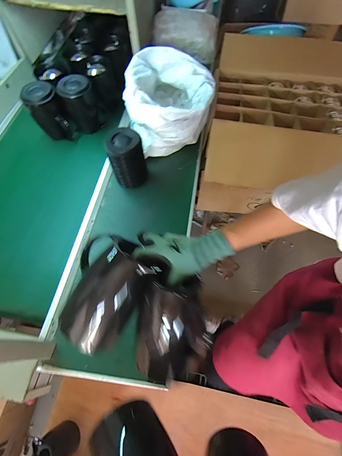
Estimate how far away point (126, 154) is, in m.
0.77
